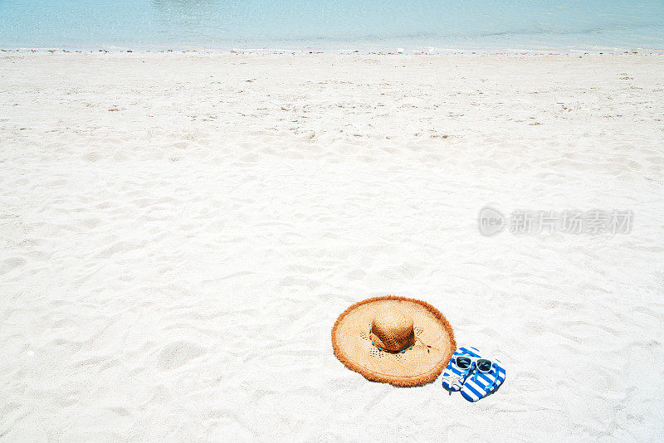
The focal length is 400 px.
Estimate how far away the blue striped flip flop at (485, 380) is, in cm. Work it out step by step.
Edges: (495, 361), (471, 402)
Physical size ≈ 29.8 cm
Size in pixels = √((495 - 471)² + (402 - 361)²) = 48 px
Depth = focal length · physical size / size in pixels = 400 · 29.8 / 48 = 248.3 cm
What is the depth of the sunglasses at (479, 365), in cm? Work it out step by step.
Edges: (455, 362), (492, 366)
Physical size ≈ 24.1 cm
Size in pixels = √((492 - 455)² + (366 - 362)²) = 37 px
Depth = focal length · physical size / size in pixels = 400 · 24.1 / 37 = 260.5 cm
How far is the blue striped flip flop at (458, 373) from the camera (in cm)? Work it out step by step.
Edges: (472, 347), (446, 390)
Physical size ≈ 31.9 cm
Size in pixels = √((472 - 446)² + (390 - 347)²) = 50 px
Depth = focal length · physical size / size in pixels = 400 · 31.9 / 50 = 255.2 cm
